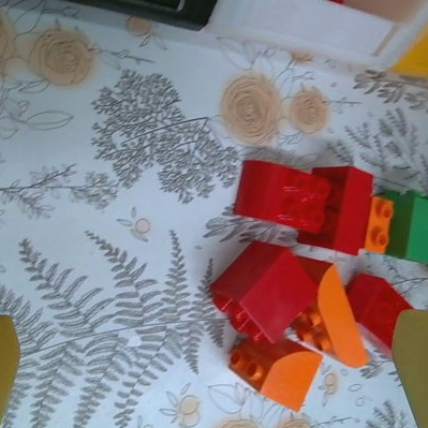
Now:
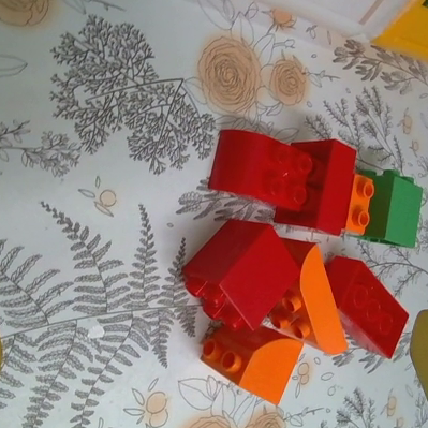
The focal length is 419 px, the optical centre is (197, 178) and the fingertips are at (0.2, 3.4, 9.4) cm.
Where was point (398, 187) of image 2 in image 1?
[419, 207]
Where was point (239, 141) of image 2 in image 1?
[259, 170]
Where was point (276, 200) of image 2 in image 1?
[295, 223]
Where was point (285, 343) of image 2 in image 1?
[305, 355]
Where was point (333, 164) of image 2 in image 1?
[349, 189]
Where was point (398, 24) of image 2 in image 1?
[413, 53]
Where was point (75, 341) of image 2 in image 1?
[117, 349]
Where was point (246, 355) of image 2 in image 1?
[267, 365]
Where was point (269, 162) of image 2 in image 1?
[287, 189]
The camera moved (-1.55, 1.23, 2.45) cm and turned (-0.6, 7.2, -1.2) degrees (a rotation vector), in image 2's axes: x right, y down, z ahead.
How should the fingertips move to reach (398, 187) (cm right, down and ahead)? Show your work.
Same point in image 1: (419, 207)
Lens distortion: small
Without the rotation = (419, 207) rotated by (0.6, -7.2, 1.2) degrees = (355, 205)
Shift in x = 355 − 398 = -43 px
Pixels from centre = 355 − 197 = 158 px
Depth = (focal length × move right − pixels from centre × move ahead) / shift = (419 × (-1.55) − 158 × 2.45) / (-43) = (-649.45 − 387.1) / (-43) = -1036.55 / (-43) = 24.1 cm
Right of the camera = (x − centre x) × depth / focal length = (398 − 197) × 24.1 / 419 = 11.6 cm
Down from the camera = (y − centre y) × depth / focal length = (187 − 178) × 24.1 / 419 = 0.5 cm
From the fingertips = (right, down, depth) − fingertips = (11.6, 0.5, 24.1) − (0.2, 3.4, 9.4) = (11.4, -2.9, 14.7) cm
Would closing now pinch that exact spot? no
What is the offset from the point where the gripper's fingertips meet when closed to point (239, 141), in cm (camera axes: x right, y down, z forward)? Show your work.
Same point in image 1: (259, 170)
Lens distortion: small
Without the rotation = (259, 170) rotated by (0.6, -7.2, 1.2) degrees = (206, 166)
Shift in x = 206 − 239 = -33 px
Pixels from centre = 206 − 197 = 9 px
Depth = (focal length × move right − pixels from centre × move ahead) / shift = (419 × (-1.55) − 9 × 2.45) / (-33) = (-649.45 − 22.05) / (-33) = -671.5 / (-33) = 20.3 cm
Right of the camera = (x − centre x) × depth / focal length = (239 − 197) × 20.3 / 419 = 2.0 cm
Down from the camera = (y − centre y) × depth / focal length = (141 − 178) × 20.3 / 419 = -1.8 cm
From the fingertips = (right, down, depth) − fingertips = (2.0, -1.8, 20.3) − (0.2, 3.4, 9.4) = (1.8, -5.2, 10.9) cm
Would closing now pinch that exact spot? no
